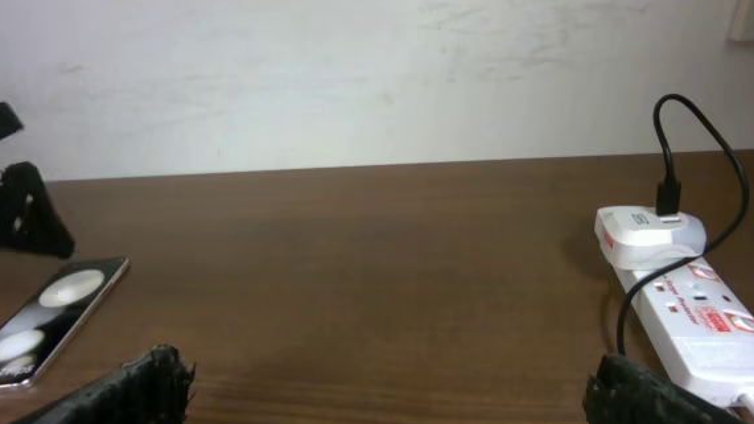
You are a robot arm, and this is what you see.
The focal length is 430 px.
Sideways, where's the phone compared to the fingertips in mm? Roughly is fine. left: 308
